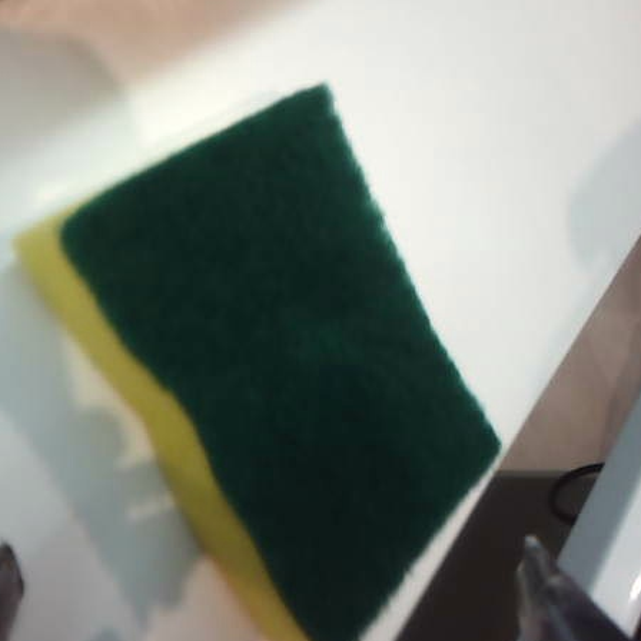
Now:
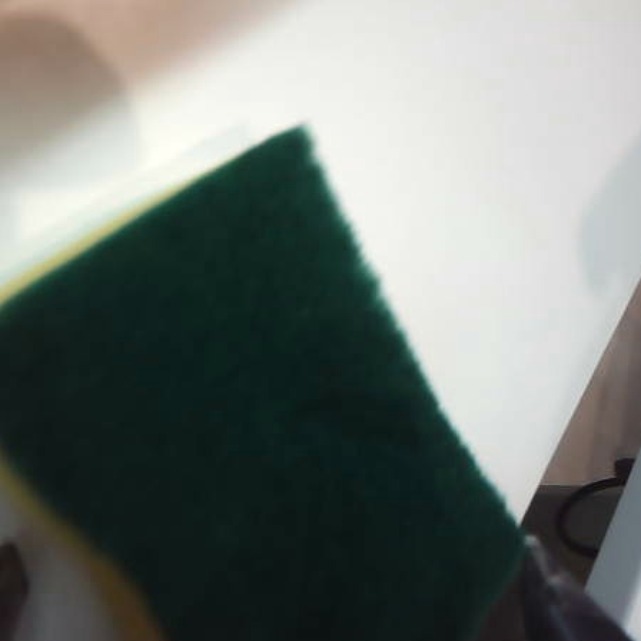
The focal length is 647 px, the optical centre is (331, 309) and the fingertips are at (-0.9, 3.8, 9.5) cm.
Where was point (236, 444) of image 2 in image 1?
[262, 329]
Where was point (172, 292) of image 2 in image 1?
[217, 203]
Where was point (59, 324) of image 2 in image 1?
[137, 213]
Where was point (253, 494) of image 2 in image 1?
[275, 371]
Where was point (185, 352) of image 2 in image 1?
[226, 250]
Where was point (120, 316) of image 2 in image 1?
[179, 216]
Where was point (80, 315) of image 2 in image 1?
[152, 210]
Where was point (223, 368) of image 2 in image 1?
[255, 267]
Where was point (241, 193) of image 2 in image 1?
[274, 132]
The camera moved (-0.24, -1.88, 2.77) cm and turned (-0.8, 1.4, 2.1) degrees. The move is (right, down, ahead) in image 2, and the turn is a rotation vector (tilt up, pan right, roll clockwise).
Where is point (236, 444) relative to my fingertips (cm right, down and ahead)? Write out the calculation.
Same point in image 1: (262, 329)
Lens distortion: small
Corrected for the turn = (262, 329) rotated by (0.8, -1.4, -2.1) degrees = (247, 323)
Disparity in y = 323 - 444 = -121 px
Pixels from centre = 323 - 309 = 14 px
Depth = (focal length * move down - pixels from centre * move ahead) / disparity = (647 * (-1.88) - 14 * 2.77) / (-121) = (-1216.36 - 38.78) / (-121) = -1255.14 / (-121) = 10.4 cm
Right of the camera = (x - centre x) * depth / focal length = (236 - 331) * 10.4 / 647 = -1.5 cm
Down from the camera = (y - centre y) * depth / focal length = (444 - 309) * 10.4 / 647 = 2.2 cm
Offset = (right, down, depth) - fingertips = (-1.5, 2.2, 10.4) - (-0.9, 3.8, 9.5) = (-0.6, -1.6, 0.9) cm
If I closed now, would that point be between the fingertips? no
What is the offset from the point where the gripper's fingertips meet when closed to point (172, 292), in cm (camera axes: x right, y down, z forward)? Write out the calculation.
Same point in image 1: (217, 203)
Lens distortion: small
Corrected for the turn = (217, 203) rotated by (0.8, -1.4, -2.1) degrees = (196, 198)
Disparity in y = 198 - 292 = -94 px
Pixels from centre = 198 - 309 = -111 px
Depth = (focal length * move down - pixels from centre * move ahead) / disparity = (647 * (-1.88) - (-111) * 2.77) / (-94) = (-1216.36 - (-307.47)) / (-94) = -908.89 / (-94) = 9.7 cm
Right of the camera = (x - centre x) * depth / focal length = (172 - 331) * 9.7 / 647 = -2.4 cm
Down from the camera = (y - centre y) * depth / focal length = (292 - 309) * 9.7 / 647 = -0.3 cm
Offset = (right, down, depth) - fingertips = (-2.4, -0.3, 9.7) - (-0.9, 3.8, 9.5) = (-1.5, -4.1, 0.2) cm
If I closed now, would that point be between the fingertips? no
